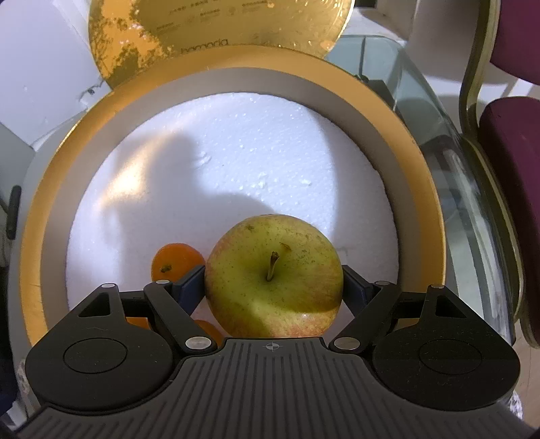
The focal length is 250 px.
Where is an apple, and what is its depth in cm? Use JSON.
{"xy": [274, 273], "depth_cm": 10.9}
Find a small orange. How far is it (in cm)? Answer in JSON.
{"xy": [175, 259], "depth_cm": 16.8}
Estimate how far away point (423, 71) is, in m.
0.366
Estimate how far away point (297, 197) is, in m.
0.208
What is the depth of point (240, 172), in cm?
22.4
